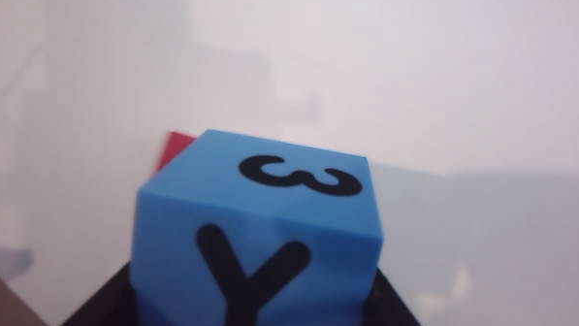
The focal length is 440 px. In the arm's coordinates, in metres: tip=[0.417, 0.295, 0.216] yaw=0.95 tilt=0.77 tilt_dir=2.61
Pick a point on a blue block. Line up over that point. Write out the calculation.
Blue block: at (256, 240)
Spot straight below the gripper: (254, 274)
Error right in the picture ≈ 0.002 m
Error up in the picture ≈ 0.008 m
Picture right, in the arm's axes = (cos(yaw), sin(yaw)) = (cos(0.95), sin(0.95)) = (0.582, 0.813)
Picture up, in the arm's axes = (-sin(yaw), cos(yaw)) = (-0.813, 0.582)
Move = error right × picture right + error up × picture up = 0.002 × (0.582, 0.813) + 0.008 × (-0.813, 0.582) = (-0.005, 0.006) m
Target = tip + move = (0.417, 0.295) + (-0.005, 0.006) = (0.412, 0.301) m
Distance to move = √((-0.005)² + 0.006²) = 0.008 m
Lined up to begin with (within 0.02 m)? 0.008 < 0.02, so yes
